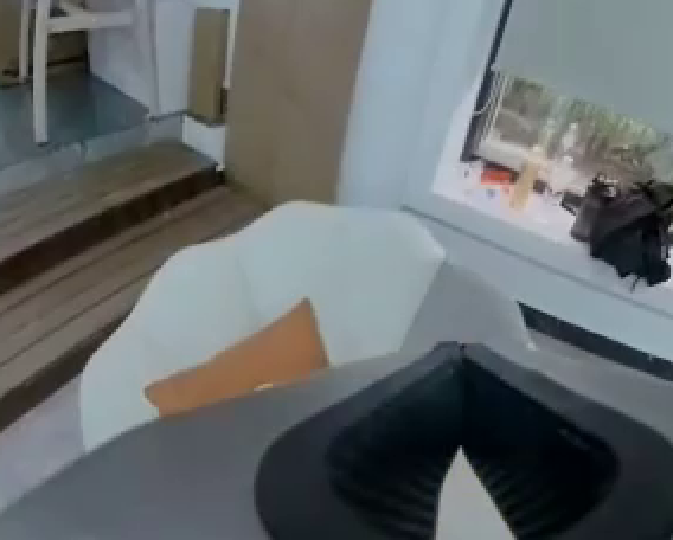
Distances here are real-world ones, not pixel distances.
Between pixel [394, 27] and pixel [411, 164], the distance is 17 in.
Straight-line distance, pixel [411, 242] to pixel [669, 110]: 35 in.
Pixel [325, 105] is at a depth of 46 in.
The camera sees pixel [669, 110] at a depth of 27 in.
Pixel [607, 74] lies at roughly 29 in from the camera.
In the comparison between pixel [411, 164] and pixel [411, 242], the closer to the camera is pixel [411, 242].
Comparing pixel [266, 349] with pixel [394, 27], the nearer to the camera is pixel [266, 349].
